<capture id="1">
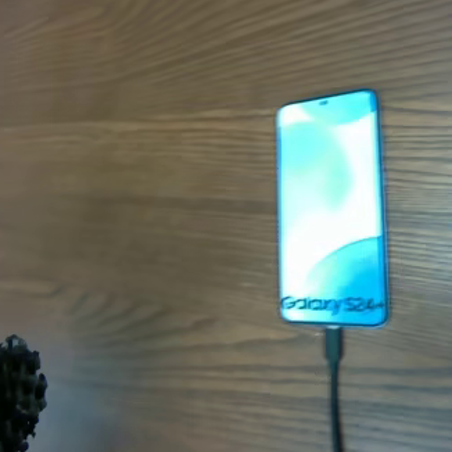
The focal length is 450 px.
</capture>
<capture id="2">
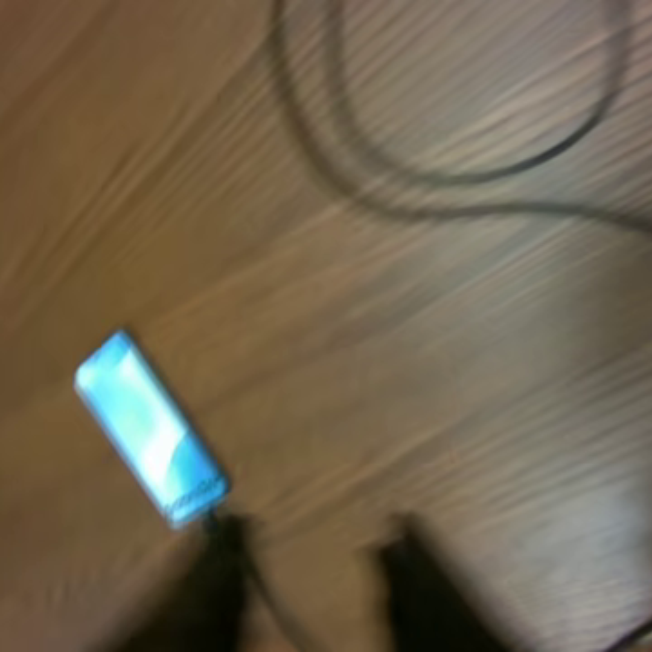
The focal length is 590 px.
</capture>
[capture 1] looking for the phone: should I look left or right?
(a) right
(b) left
(a) right
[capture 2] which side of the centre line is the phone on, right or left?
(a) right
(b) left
(b) left
